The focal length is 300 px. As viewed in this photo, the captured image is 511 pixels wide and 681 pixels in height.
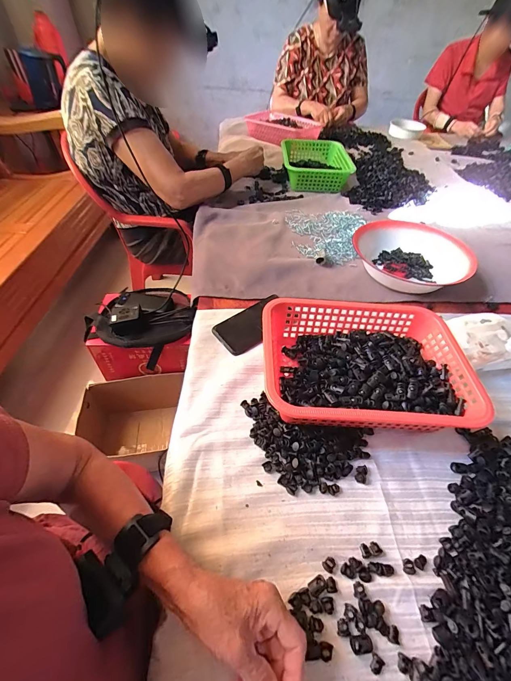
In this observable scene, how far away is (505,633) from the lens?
11.43 inches

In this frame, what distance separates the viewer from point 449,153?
125.1 cm

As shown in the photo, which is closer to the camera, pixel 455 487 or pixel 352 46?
pixel 455 487

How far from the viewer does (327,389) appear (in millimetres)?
427

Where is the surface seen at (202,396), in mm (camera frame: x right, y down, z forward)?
(-82, 87, 473)

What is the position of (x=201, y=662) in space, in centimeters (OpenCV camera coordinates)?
(-5.2, 30.9, 29.2)

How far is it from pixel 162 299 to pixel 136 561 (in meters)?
0.68

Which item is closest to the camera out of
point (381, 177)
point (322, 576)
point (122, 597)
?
point (122, 597)

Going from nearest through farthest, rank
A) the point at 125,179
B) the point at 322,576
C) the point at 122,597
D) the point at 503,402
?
the point at 122,597, the point at 322,576, the point at 503,402, the point at 125,179

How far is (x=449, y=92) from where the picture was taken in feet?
4.88

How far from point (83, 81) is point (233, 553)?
89.3cm

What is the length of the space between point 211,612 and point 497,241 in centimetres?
100.0

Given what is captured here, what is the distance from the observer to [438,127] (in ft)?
4.86

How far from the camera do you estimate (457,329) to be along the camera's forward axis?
1.603ft

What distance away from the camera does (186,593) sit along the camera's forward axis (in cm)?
26.3

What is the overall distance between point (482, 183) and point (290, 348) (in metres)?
1.05

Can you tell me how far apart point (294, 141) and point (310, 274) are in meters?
0.62

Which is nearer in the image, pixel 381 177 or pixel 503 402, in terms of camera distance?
pixel 503 402

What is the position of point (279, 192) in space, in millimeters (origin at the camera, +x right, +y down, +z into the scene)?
(74, -454, 930)

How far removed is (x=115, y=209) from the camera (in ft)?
2.69

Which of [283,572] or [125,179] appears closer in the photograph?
[283,572]

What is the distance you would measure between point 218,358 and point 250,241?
34.8cm

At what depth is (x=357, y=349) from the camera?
480 mm
